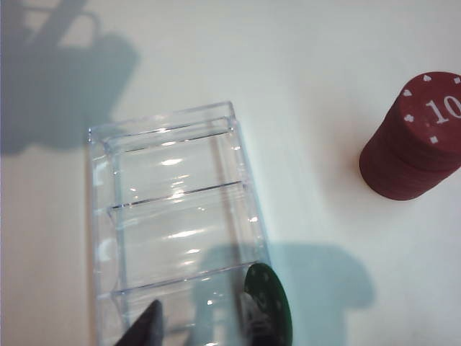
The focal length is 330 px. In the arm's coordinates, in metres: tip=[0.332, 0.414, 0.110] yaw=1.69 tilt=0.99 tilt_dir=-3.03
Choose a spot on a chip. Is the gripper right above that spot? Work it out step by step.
Chip: pixel (268, 302)
Where the gripper would land: (215, 309)
Offset right in the image: about 0.022 m
Offset up in the image: about 0.001 m
Image right, in the arm's axes = (cos(yaw), sin(yaw)) = (cos(1.69), sin(1.69)) = (-0.119, 0.993)
Image up, in the arm's axes = (-sin(yaw), cos(yaw)) = (-0.993, -0.119)
Move = offset right * image right + offset up * image up = 0.022 * (-0.119, 0.993) + 0.001 * (-0.993, -0.119) = (-0.004, 0.022) m
Goal = tip + move = (0.332, 0.414) + (-0.004, 0.022) = (0.328, 0.436) m
Length of the move = sqrt((-0.004)^2 + 0.022^2) = 0.022 m
Lined up (within 0.02 m)? 0.022 >= 0.02, so no
